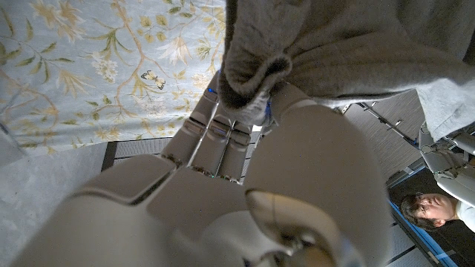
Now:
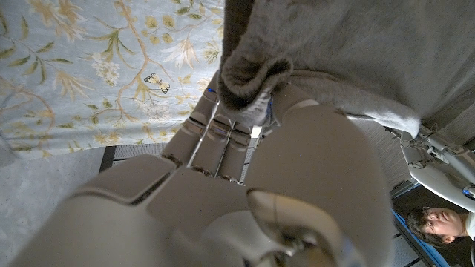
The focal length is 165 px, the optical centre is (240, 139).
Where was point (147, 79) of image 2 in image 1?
[143, 76]
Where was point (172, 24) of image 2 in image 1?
[165, 22]
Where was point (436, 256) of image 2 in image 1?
[430, 241]
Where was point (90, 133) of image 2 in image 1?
[91, 129]
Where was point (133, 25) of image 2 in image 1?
[129, 25]
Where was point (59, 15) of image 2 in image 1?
[61, 18]
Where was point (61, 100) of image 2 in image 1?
[64, 98]
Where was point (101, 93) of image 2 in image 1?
[101, 90]
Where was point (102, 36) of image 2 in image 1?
[100, 36]
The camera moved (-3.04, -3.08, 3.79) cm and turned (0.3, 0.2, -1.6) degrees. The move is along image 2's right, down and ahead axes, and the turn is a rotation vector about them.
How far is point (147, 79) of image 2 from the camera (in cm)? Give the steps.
In image 1: (143, 76)
Lens distortion: small, but non-square pixels can throw off triangulation
Depth: about 59.6 cm
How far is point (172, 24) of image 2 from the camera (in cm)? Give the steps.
In image 1: (165, 22)
Lens distortion: small, but non-square pixels can throw off triangulation
Depth: about 51.0 cm
